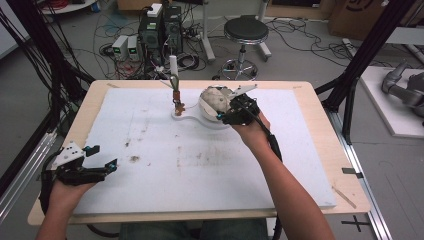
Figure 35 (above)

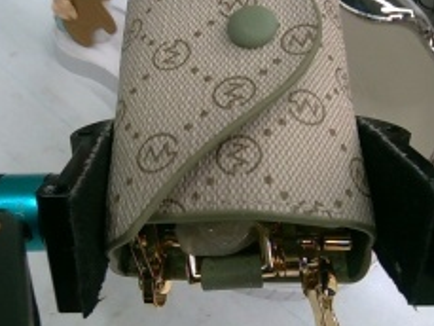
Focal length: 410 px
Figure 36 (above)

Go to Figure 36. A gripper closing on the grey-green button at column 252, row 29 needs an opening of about 11 mm.
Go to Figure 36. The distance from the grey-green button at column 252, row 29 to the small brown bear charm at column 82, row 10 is 183 mm.
